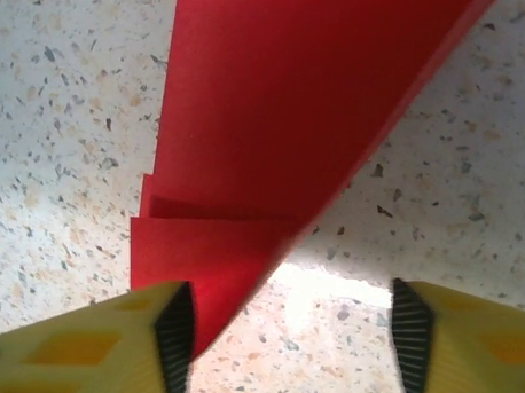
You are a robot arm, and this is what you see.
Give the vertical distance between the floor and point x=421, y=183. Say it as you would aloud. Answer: Zero centimetres.
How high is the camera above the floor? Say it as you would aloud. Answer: Eleven centimetres.
